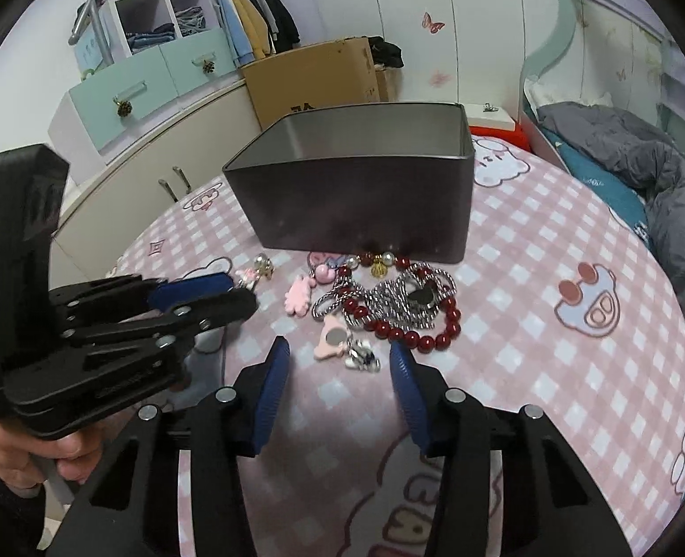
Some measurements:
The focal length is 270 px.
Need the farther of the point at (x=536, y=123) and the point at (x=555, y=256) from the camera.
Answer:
The point at (x=536, y=123)
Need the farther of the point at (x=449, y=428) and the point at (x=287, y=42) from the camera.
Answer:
The point at (x=287, y=42)
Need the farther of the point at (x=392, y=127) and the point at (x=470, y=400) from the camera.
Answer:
The point at (x=392, y=127)
